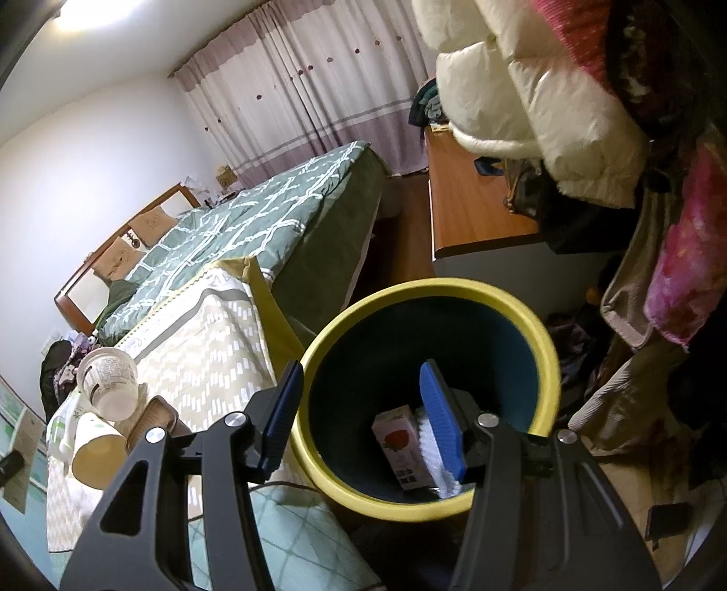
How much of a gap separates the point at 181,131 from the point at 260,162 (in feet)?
3.880

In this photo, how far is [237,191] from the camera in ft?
10.014

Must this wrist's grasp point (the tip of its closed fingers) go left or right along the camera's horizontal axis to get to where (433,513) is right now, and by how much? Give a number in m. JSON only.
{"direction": "right", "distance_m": 0.044}

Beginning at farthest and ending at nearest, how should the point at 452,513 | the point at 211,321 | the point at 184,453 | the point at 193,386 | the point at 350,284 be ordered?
the point at 350,284, the point at 211,321, the point at 193,386, the point at 452,513, the point at 184,453

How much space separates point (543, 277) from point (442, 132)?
1263 millimetres

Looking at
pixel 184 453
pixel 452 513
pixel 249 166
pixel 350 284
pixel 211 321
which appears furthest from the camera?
pixel 249 166

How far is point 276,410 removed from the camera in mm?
83

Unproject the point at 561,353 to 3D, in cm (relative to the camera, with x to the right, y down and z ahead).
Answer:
(48.3, 13.6, 53.4)

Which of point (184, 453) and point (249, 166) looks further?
point (249, 166)

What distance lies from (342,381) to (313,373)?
0.145ft

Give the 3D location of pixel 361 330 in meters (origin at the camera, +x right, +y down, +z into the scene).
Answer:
(0.000, 0.036, 0.306)

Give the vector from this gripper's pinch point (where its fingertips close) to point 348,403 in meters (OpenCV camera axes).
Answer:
(-0.015, 0.084, 0.171)

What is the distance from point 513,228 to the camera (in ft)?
1.660

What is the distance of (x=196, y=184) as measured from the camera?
8.818ft

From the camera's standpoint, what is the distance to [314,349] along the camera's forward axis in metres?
0.277

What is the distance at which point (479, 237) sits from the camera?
20.85 inches

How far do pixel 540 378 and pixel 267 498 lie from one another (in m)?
0.209

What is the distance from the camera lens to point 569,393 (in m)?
0.445

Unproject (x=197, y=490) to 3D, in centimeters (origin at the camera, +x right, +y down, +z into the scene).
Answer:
(-12.1, 14.3, 14.3)

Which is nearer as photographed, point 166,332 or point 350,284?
point 166,332

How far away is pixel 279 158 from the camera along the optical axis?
281.1cm

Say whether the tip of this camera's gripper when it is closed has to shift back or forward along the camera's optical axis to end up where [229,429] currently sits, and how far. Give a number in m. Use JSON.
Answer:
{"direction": "back", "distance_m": 0.061}

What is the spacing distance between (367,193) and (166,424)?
1595 millimetres

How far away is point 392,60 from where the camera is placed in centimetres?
191.5

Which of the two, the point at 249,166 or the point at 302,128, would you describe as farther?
the point at 249,166

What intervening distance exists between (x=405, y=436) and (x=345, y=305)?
81.3cm

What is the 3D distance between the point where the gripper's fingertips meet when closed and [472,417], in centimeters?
6.2
